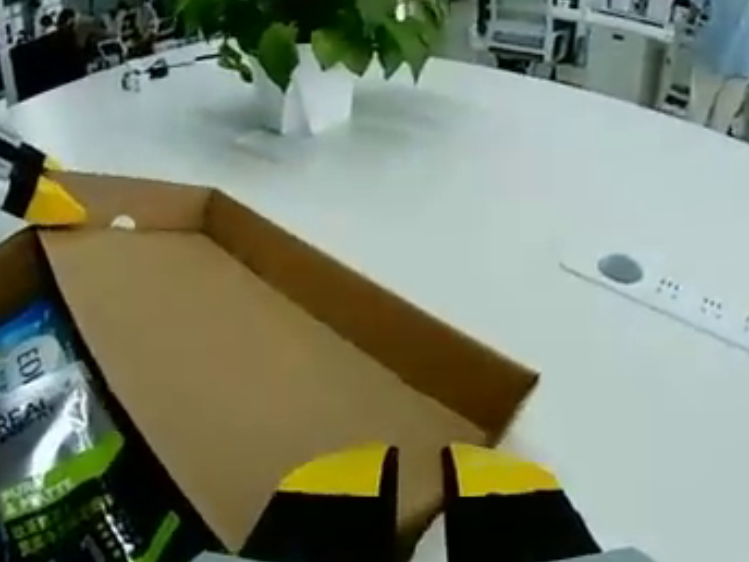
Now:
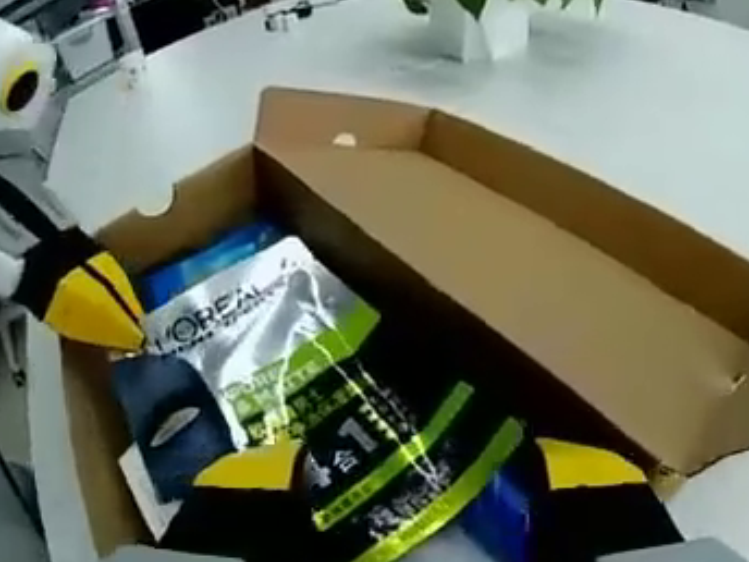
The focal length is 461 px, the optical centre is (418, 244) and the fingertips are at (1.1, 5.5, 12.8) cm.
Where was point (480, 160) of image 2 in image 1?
[247, 244]
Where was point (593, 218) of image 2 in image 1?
[346, 311]
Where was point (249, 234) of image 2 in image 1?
[36, 310]
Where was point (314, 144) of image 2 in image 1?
[90, 228]
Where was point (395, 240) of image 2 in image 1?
[106, 349]
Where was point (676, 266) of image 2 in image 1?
[426, 362]
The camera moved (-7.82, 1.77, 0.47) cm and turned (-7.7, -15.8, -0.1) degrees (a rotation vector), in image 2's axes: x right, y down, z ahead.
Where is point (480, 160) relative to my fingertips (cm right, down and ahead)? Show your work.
Same point in image 1: (247, 244)
Lens distortion: too large to triangulate
Estimated depth: about 33.5 cm
Right of the camera: about 4.6 cm
Down from the camera: about -6.3 cm
From the fingertips = (right, down, depth) - fingertips = (4.6, -6.3, 33.5) - (1.1, 5.5, 12.8) = (3.5, -11.8, 20.7) cm
Between the fingers? no
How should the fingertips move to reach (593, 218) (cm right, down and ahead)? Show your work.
Same point in image 1: (346, 311)
Lens distortion: too large to triangulate
Estimated depth: about 27.0 cm
Right of the camera: about 10.8 cm
Down from the camera: about -1.6 cm
From the fingertips = (right, down, depth) - fingertips = (10.8, -1.6, 27.0) - (1.1, 5.5, 12.8) = (9.7, -7.1, 14.2) cm
Between the fingers? no
